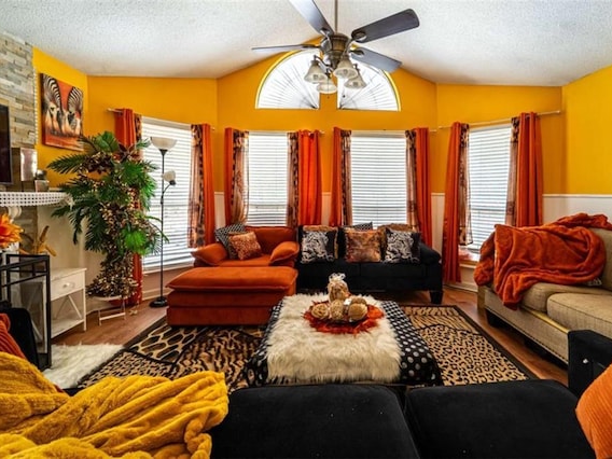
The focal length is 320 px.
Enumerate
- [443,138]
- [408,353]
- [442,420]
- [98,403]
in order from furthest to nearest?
[443,138]
[408,353]
[442,420]
[98,403]

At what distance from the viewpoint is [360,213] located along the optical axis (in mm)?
4614

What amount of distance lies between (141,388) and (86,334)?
2.50 metres

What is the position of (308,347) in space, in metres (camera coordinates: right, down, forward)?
(0.02, 0.64, 1.76)

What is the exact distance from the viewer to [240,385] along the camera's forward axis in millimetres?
2129

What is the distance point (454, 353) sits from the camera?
247cm

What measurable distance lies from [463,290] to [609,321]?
2.37 m

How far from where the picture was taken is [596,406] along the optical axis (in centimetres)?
90

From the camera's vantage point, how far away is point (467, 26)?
3.12m

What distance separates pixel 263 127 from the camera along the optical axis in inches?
180

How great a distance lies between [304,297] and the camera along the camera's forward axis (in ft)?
8.38

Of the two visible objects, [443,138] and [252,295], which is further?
[443,138]

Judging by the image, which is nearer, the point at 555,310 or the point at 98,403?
the point at 98,403

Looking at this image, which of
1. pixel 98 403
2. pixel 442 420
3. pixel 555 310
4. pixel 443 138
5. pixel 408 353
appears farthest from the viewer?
pixel 443 138

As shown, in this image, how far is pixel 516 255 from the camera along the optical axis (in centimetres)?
284

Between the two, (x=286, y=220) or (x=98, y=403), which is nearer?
(x=98, y=403)

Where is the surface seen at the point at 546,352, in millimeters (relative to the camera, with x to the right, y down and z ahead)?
(1862, 953, 2419)

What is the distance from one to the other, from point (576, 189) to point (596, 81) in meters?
1.17

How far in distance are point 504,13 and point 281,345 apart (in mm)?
3386

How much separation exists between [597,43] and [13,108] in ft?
17.6

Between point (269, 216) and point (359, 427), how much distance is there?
146 inches

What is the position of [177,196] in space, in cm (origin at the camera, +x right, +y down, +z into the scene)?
(-169, -43, 431)

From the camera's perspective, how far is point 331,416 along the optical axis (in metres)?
1.14
